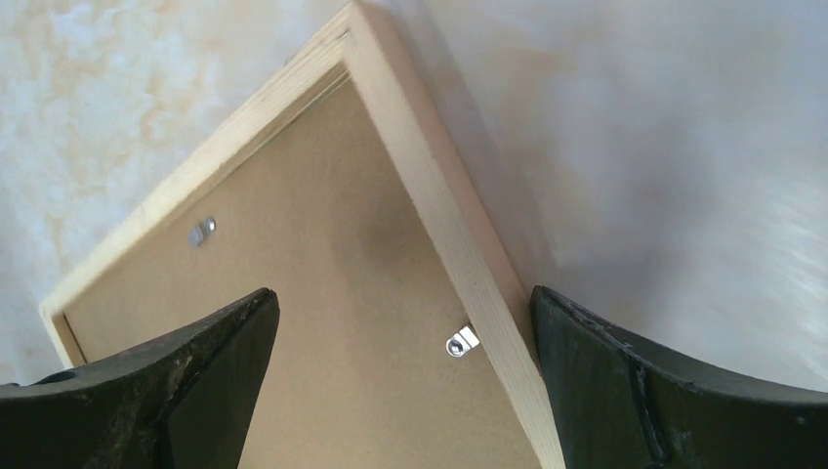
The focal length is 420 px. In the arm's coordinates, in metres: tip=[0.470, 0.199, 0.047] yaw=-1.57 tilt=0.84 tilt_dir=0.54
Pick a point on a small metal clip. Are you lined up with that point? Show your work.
Small metal clip: at (199, 234)
Spot straight below the gripper: (428, 282)
Error right in the picture ≈ -0.137 m
Error up in the picture ≈ 0.007 m
Picture right, in the arm's axes = (cos(yaw), sin(yaw)) = (cos(-1.57), sin(-1.57)) = (0.001, -1.000)
Picture up, in the arm's axes = (-sin(yaw), cos(yaw)) = (1.000, 0.001)
Move = error right × picture right + error up × picture up = -0.137 × (0.001, -1.000) + 0.007 × (1.000, 0.001) = (0.007, 0.137) m
Goal = tip + move = (0.470, 0.199) + (0.007, 0.137) = (0.477, 0.336) m
Length of the move = √(0.007² + 0.137²) = 0.137 m
Lined up (within 0.02 m)? 0.137 ≥ 0.02, so no
